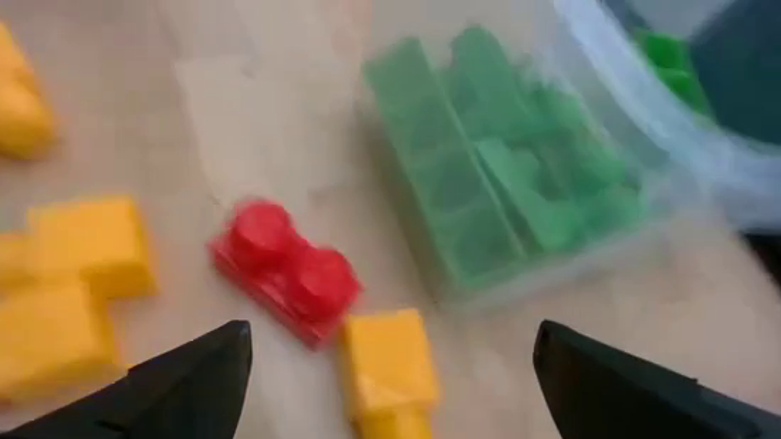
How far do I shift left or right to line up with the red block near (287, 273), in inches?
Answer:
left by 1.4 inches
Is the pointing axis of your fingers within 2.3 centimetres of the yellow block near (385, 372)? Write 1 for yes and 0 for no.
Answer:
0
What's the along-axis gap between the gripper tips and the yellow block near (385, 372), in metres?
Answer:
about 0.044 metres
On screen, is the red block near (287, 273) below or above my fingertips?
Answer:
above
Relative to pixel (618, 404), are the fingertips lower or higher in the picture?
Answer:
higher
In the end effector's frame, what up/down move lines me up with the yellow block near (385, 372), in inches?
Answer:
down by 1.6 inches
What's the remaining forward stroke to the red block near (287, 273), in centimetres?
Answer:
about 6.9 centimetres
